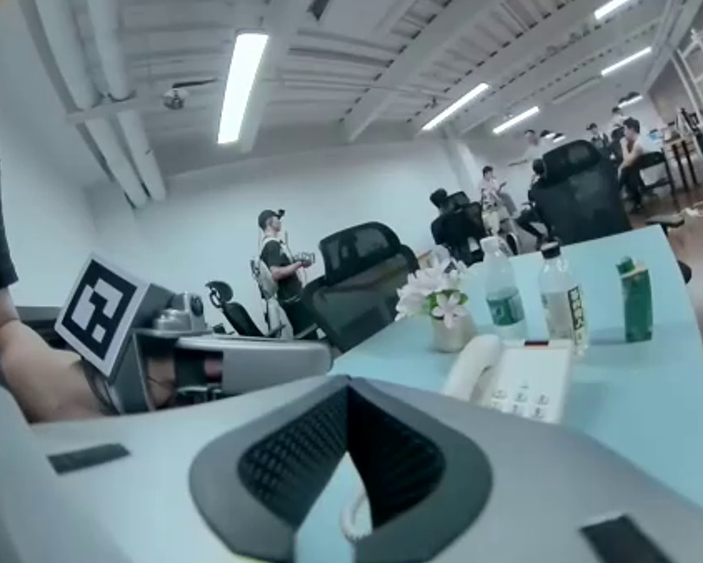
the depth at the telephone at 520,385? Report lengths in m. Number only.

0.29

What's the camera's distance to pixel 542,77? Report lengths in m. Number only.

3.00

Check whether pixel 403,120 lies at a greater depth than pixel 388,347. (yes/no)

Yes

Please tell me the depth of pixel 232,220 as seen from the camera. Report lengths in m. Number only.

2.73

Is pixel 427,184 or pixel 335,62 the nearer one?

pixel 335,62

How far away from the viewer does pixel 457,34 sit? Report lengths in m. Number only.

1.73

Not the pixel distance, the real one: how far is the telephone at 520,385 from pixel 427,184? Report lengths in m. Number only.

4.22

